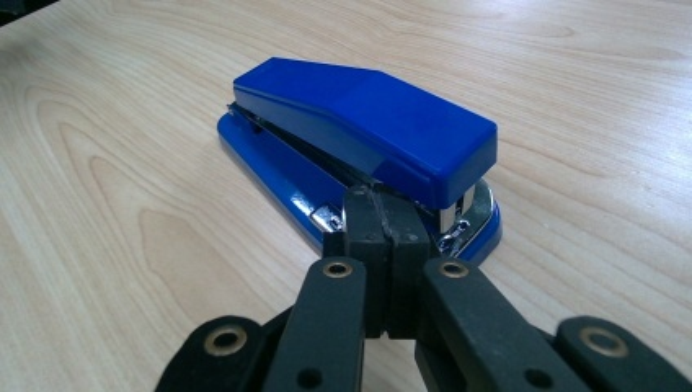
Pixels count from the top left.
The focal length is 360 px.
what depth is pixel 539,309 at
Give it in centimeters. Format: JSON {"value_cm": 11.2}
What's the straight distance from pixel 539,309 over to pixel 570,285 (centimeters)? Format: JSON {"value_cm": 1.4}
What's the depth of pixel 616,221 in this frame (centimeters)? Format: JSON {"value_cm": 12.6}
Where along the depth axis is pixel 62,56, counting from the camera (centimeters)? Format: JSON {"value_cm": 27.1}
which of pixel 191,198 and pixel 392,203 does the camera see from farther away
Format: JSON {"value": "pixel 191,198"}
